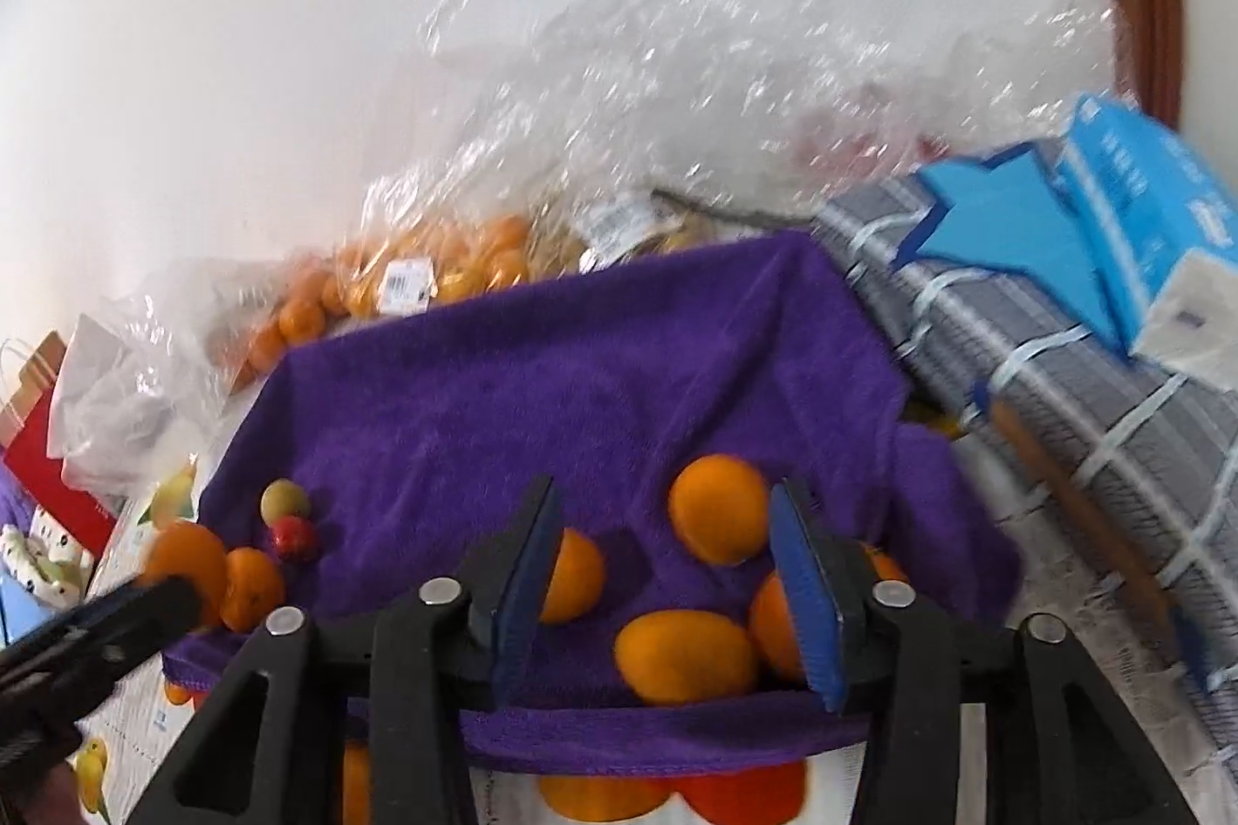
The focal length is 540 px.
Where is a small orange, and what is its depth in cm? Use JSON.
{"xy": [716, 501], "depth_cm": 15.8}
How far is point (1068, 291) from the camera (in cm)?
17.9
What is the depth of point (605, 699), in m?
0.138
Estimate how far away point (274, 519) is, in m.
0.199
